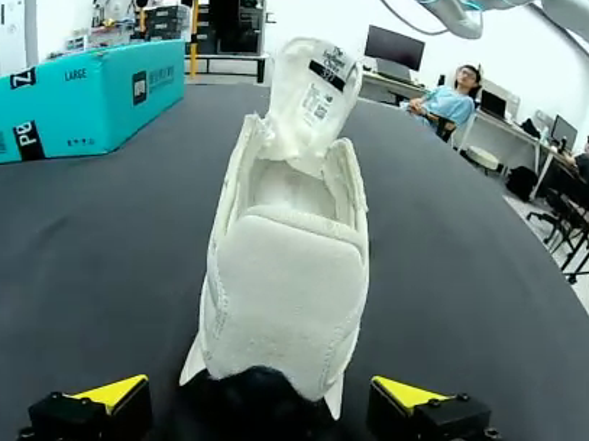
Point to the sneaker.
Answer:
(287, 232)

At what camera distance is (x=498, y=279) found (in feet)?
0.90

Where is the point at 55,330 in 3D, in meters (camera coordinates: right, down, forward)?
(-0.162, 0.069, 0.151)

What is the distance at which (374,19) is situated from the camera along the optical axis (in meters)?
2.63

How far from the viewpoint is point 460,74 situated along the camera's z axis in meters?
2.04

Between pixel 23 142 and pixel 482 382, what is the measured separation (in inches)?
25.58

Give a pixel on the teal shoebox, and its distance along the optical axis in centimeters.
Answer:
(78, 91), 31.6 centimeters

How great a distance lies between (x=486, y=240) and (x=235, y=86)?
79.9 centimetres

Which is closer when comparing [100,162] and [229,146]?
[100,162]

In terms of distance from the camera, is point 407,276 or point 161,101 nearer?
point 407,276

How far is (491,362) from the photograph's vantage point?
0.615 feet

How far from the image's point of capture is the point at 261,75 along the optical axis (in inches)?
114.09

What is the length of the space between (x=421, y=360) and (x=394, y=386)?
0.12 metres

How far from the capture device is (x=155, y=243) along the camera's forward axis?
0.24 meters

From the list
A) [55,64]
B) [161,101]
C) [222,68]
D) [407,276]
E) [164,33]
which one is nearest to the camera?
[407,276]

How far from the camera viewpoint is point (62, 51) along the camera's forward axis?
2.32 metres

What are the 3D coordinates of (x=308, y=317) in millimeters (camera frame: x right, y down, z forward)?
(5, 31, 94)

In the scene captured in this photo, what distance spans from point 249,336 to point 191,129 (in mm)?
463

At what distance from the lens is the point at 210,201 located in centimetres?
30.2
